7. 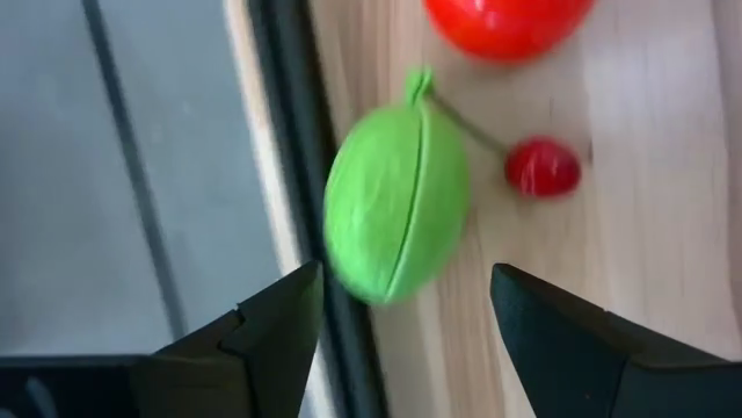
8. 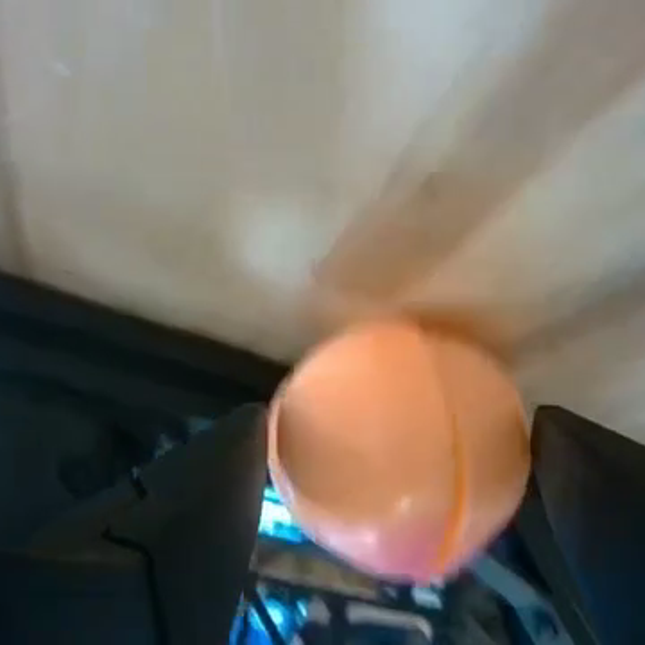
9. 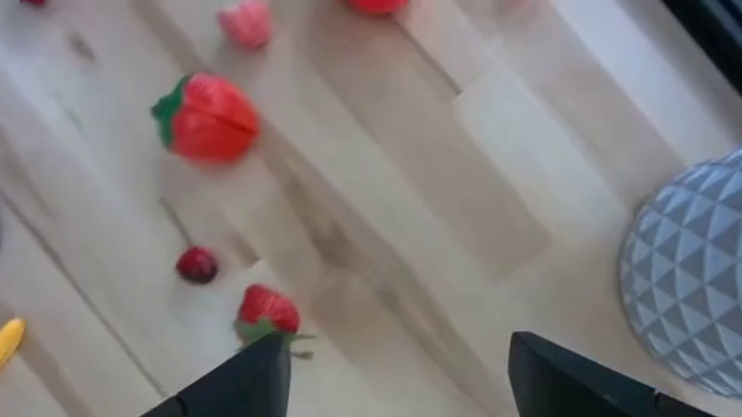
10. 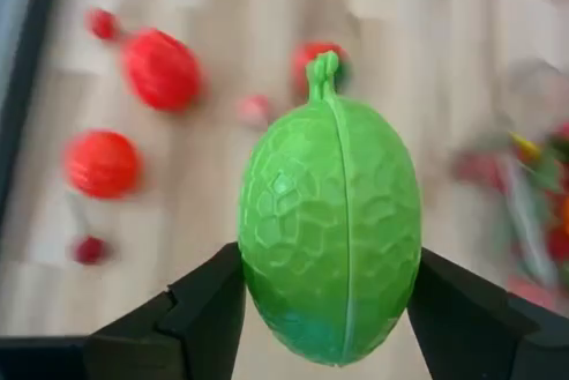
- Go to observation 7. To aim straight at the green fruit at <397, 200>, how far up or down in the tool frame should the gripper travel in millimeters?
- That's 20 millimetres up, gripper frame.
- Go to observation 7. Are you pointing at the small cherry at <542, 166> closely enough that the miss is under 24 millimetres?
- No
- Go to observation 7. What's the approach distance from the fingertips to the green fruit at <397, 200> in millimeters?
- About 13 millimetres along the axis.
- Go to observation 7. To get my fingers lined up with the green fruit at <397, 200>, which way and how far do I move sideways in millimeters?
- 3 millimetres left, roughly.
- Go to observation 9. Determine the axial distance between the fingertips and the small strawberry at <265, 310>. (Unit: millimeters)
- Roughly 121 millimetres.
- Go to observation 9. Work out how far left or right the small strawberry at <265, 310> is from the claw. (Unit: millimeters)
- Roughly 59 millimetres left.
